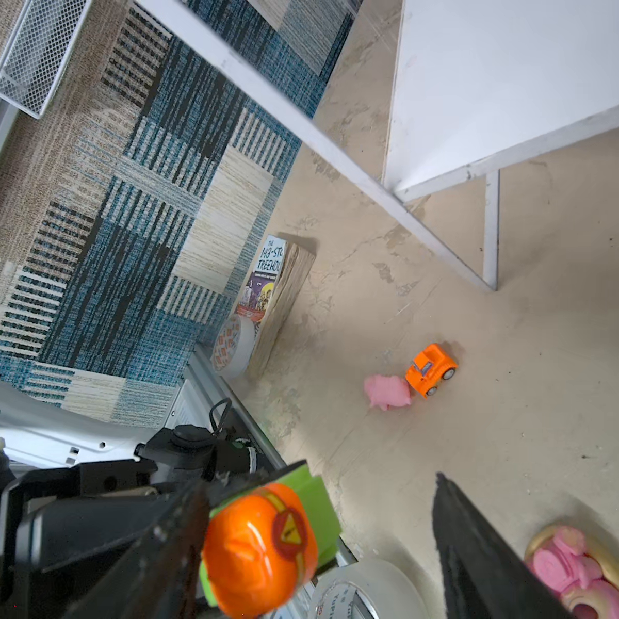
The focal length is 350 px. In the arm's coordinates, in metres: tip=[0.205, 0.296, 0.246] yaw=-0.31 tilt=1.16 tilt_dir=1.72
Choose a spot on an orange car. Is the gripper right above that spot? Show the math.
Orange car: pixel (432, 368)
Where the gripper would land: (557, 502)
Offset right in the picture ≈ -0.065 m
Offset up in the picture ≈ 0.100 m
Picture right, in the arm's axes = (cos(yaw), sin(yaw)) = (cos(-0.31), sin(-0.31)) = (0.952, -0.305)
Picture up, in the arm's axes = (-sin(yaw), cos(yaw)) = (0.305, 0.952)
Move = offset right * picture right + offset up * picture up = -0.065 * (0.952, -0.305) + 0.100 * (0.305, 0.952) = (-0.031, 0.115) m
Goal = tip + move = (0.205, 0.296) + (-0.031, 0.115) = (0.174, 0.411) m
Length of the move = sqrt((-0.031)^2 + 0.115^2) = 0.119 m
Lined up (within 0.02 m)? 0.119 >= 0.02, so no
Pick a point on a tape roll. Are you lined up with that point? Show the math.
Tape roll: pixel (373, 581)
Where the gripper would land: (557, 502)
Offset right in the picture ≈ -0.140 m
Offset up in the picture ≈ -0.051 m
Picture right, in the arm's axes = (cos(yaw), sin(yaw)) = (cos(-0.31), sin(-0.31)) = (0.952, -0.305)
Picture up, in the arm's axes = (-sin(yaw), cos(yaw)) = (0.305, 0.952)
Move = offset right * picture right + offset up * picture up = -0.140 * (0.952, -0.305) + (-0.051) * (0.305, 0.952) = (-0.149, -0.006) m
Goal = tip + move = (0.205, 0.296) + (-0.149, -0.006) = (0.056, 0.290) m
Length of the move = sqrt((-0.149)^2 + (-0.006)^2) = 0.149 m
Lined up (within 0.02 m)? 0.149 >= 0.02, so no
